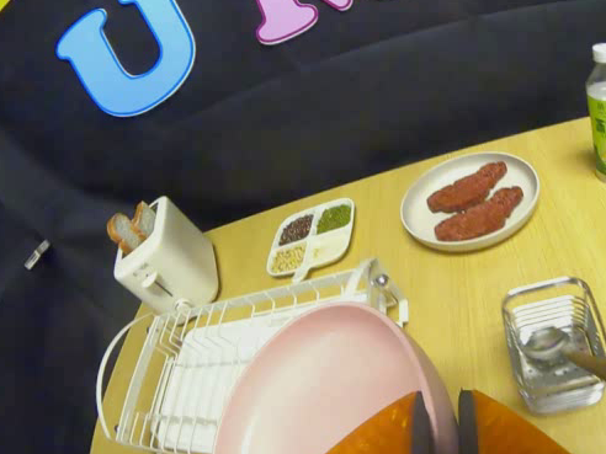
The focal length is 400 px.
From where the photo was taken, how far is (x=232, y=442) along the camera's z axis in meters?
0.224

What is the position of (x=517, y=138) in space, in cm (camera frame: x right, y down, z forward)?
(36.2, -18.4, 61.3)

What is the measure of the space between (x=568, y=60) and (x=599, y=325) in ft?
1.951

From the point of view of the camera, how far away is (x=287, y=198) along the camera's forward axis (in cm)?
84.4

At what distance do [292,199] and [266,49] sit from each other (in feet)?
1.152

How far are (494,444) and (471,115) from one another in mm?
705

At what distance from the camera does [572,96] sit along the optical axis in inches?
23.91

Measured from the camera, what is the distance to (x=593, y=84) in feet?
1.157

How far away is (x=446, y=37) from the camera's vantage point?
1.919 feet

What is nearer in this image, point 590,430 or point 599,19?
point 590,430

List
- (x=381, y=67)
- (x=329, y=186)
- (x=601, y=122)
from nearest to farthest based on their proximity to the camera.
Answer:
(x=601, y=122)
(x=381, y=67)
(x=329, y=186)

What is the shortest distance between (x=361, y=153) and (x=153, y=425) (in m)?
0.653

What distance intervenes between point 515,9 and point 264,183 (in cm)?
60.9

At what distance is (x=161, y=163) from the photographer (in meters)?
0.824

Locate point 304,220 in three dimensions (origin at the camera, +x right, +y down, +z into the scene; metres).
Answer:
(0.002, -0.012, 0.686)

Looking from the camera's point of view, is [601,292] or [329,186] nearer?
[601,292]

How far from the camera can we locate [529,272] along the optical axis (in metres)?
0.395

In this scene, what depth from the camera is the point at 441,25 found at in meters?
0.572

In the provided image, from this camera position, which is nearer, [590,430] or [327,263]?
[590,430]

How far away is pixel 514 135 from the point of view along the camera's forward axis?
0.677 m

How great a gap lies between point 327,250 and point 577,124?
49.0 centimetres

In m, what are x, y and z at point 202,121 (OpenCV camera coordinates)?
(-0.208, -0.228, 0.750)

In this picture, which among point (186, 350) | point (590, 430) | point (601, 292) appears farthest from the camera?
point (186, 350)
